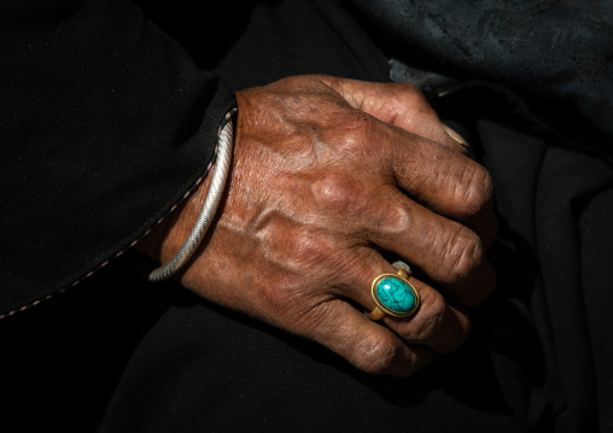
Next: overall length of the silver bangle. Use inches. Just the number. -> 2.9
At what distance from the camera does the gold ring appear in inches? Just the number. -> 10.9
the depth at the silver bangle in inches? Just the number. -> 11.1
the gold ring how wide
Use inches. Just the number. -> 0.8
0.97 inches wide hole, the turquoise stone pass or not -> Yes
